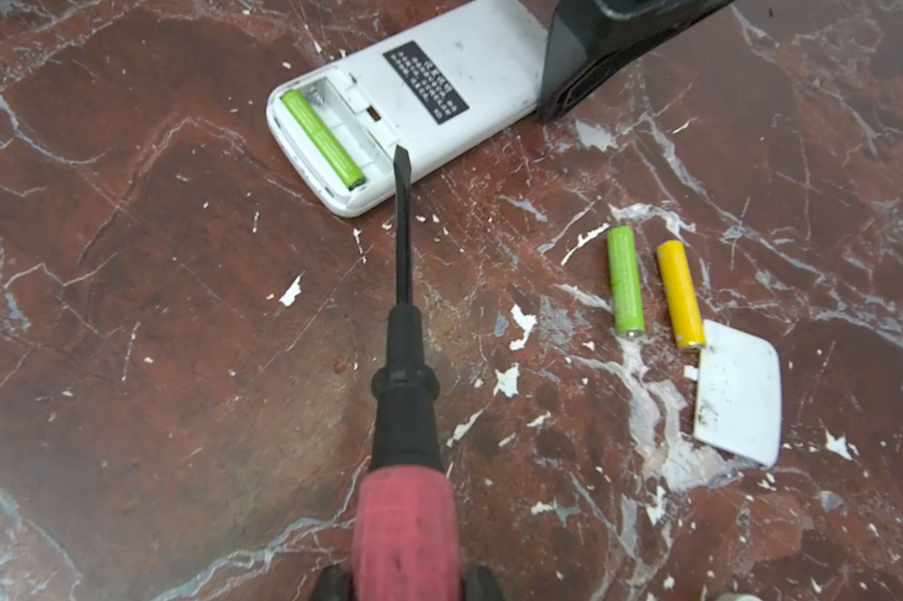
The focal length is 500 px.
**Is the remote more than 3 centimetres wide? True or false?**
true

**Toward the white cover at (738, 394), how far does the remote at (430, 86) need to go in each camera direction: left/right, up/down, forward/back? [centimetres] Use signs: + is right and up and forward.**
12.0, -11.4, -0.4

